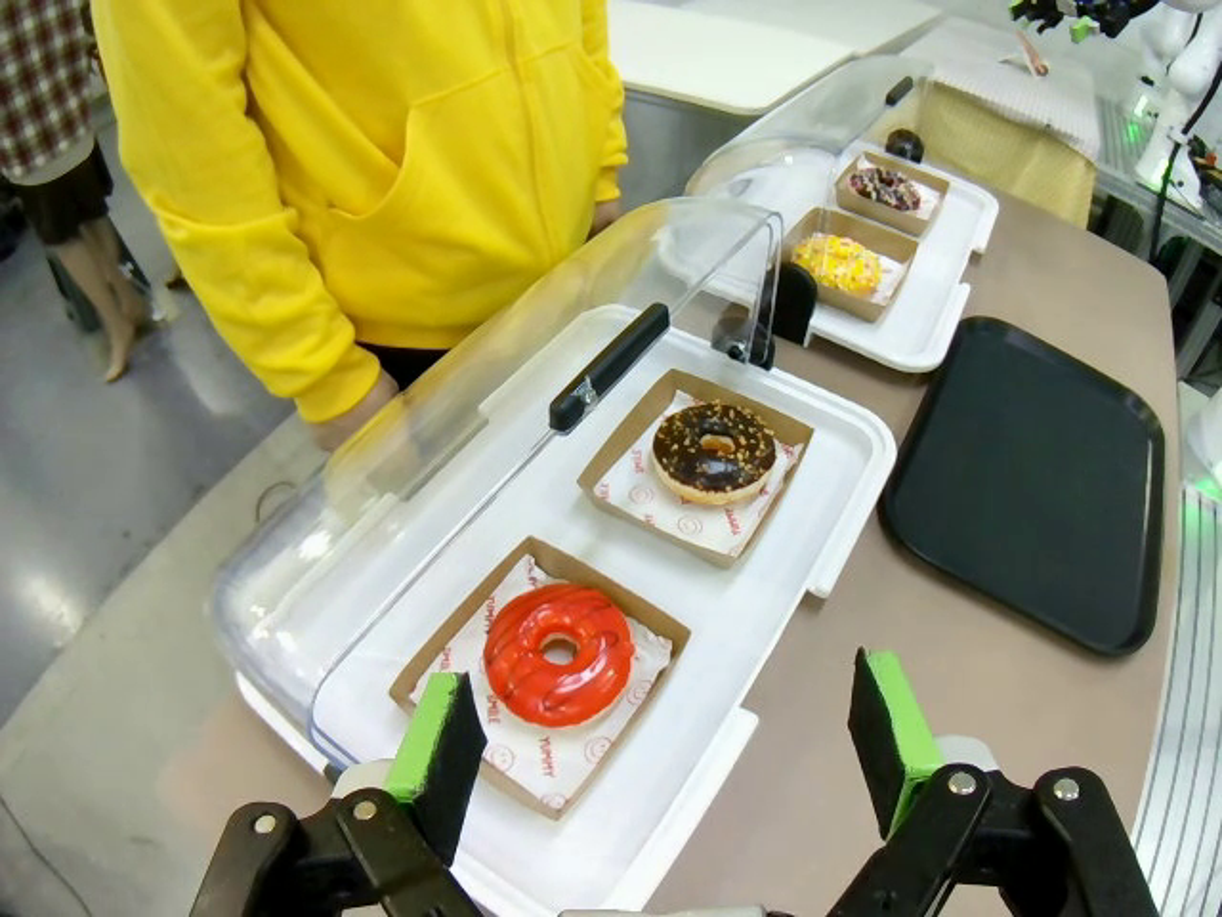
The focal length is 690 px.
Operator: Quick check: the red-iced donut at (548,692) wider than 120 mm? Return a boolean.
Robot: False
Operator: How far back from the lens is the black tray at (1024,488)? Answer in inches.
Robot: Around 20.8 in.
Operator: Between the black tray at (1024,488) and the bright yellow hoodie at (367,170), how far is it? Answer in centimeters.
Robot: Around 59.9 cm.
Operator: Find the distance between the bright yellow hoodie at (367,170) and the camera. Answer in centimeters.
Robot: Around 47.1 cm.
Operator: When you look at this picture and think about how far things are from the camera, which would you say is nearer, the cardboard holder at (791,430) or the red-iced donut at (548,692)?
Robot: The red-iced donut.
